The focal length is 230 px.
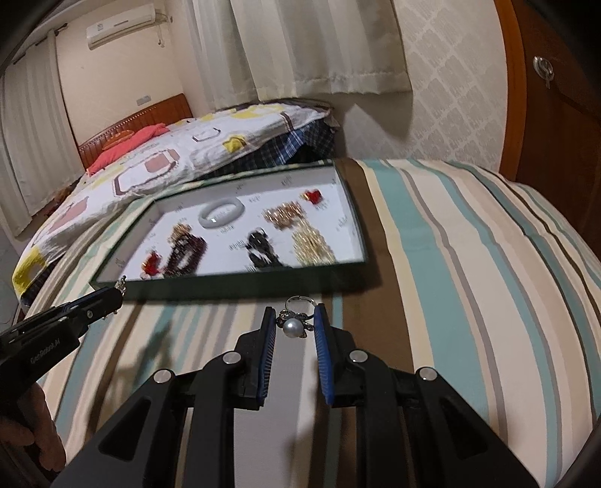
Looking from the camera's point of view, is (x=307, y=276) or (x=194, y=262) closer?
(x=307, y=276)

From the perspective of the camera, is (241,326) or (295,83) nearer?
(241,326)

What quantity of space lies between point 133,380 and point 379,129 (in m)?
0.988

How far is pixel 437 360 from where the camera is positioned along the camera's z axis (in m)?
0.128

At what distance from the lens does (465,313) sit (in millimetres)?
147

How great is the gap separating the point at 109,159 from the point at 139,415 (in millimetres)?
2352

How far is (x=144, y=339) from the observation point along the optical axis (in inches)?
7.23

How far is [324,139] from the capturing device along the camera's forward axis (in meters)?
0.924

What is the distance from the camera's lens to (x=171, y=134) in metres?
1.258

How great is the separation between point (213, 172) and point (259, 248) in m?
0.601

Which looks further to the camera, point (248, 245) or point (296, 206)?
point (296, 206)

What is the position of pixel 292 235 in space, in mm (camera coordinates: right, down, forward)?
(-1, -24, 259)

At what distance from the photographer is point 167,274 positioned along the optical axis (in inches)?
9.49

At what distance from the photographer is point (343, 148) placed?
961mm

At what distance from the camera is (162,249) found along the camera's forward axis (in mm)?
292

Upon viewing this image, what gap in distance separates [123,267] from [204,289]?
0.197 metres

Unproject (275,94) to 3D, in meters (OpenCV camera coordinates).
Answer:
(-0.087, -0.812, 0.931)

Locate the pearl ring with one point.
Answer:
[294, 326]
